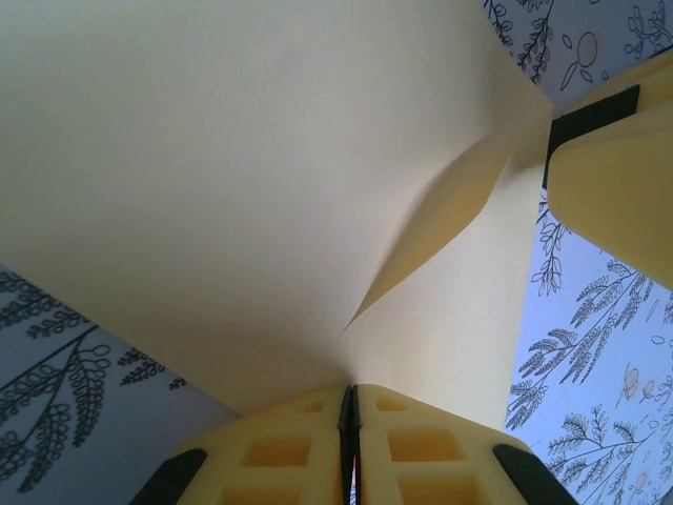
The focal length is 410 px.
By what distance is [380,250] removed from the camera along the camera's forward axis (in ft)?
0.29

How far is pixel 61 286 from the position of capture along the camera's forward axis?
6.1cm

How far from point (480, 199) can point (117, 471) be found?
3.74 inches

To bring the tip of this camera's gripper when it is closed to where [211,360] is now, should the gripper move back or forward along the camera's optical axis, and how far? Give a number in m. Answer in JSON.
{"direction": "back", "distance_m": 0.018}

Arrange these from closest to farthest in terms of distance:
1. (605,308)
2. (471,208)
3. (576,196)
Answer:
(576,196), (471,208), (605,308)

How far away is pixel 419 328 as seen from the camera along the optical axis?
100 millimetres

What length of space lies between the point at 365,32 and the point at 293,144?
0.085ft

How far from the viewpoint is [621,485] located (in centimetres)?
18.6

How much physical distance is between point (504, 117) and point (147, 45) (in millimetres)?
80

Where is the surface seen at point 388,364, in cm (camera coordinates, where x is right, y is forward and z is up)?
(1.2, 9.7, -2.6)

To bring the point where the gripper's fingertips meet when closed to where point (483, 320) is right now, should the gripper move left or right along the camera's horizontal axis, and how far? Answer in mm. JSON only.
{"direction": "right", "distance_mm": 37}

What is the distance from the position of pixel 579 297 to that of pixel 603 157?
7.9cm

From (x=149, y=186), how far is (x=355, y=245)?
0.04 m

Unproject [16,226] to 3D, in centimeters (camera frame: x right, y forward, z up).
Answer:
(-4.5, 5.7, 0.4)

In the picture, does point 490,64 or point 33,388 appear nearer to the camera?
point 33,388

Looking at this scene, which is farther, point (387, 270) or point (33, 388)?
point (387, 270)

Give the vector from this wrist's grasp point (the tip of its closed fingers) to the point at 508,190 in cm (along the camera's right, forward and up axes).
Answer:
(4.2, 1.2, 5.0)

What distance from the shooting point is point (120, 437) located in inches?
2.75

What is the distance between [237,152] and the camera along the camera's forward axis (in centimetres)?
7.0

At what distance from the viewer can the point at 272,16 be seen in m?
0.07

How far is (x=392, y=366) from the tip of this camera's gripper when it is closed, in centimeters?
1.4

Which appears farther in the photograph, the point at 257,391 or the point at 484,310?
the point at 484,310

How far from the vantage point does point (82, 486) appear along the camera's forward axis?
0.224 ft

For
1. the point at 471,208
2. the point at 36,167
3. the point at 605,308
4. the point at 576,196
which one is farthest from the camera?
the point at 605,308

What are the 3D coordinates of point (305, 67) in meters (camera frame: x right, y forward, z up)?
(-0.006, 0.073, 0.033)

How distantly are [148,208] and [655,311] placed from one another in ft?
0.63

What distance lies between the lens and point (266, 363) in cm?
8.1
